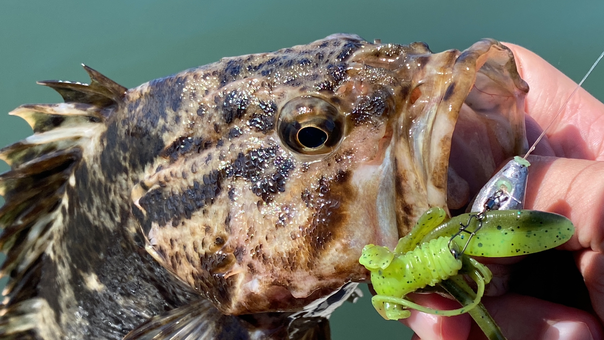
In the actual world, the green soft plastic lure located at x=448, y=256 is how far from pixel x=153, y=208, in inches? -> 4.5 inches.
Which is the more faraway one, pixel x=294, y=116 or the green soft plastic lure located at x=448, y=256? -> Pixel x=294, y=116.
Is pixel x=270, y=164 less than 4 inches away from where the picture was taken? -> No.
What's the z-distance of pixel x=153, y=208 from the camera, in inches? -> 9.2 inches.
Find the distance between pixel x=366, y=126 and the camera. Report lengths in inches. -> 7.7 inches.
